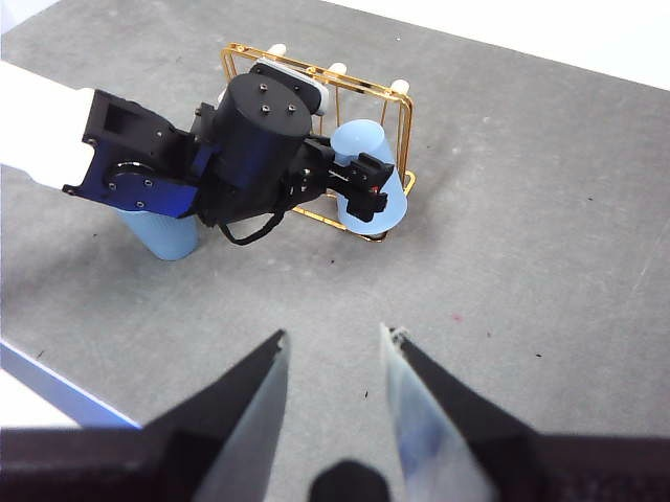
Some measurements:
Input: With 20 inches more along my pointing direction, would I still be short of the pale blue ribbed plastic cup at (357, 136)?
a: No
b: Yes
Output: a
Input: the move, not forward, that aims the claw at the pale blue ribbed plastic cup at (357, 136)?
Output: right by 0.5 inches, then up by 0.3 inches
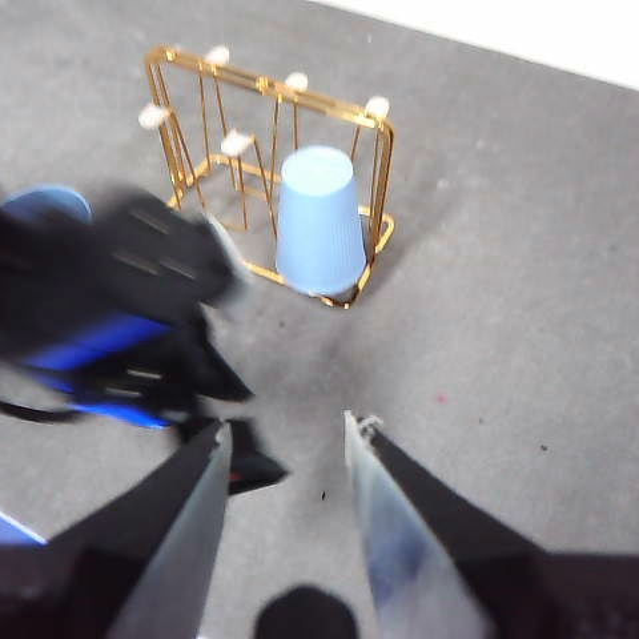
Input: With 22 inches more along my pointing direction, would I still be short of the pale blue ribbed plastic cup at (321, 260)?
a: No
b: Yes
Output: a
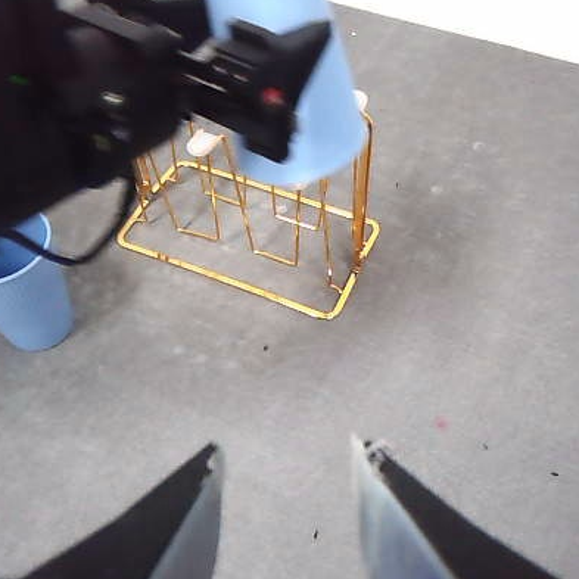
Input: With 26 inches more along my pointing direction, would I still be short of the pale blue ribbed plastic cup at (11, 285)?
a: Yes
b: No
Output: b
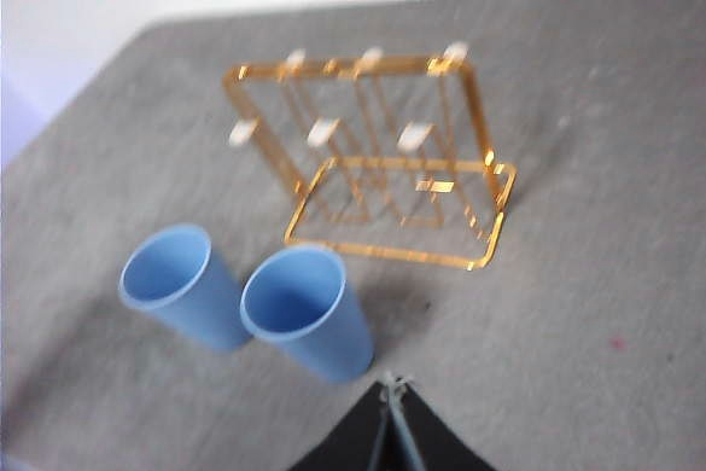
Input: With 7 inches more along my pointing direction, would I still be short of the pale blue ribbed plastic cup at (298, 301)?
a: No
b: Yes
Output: b
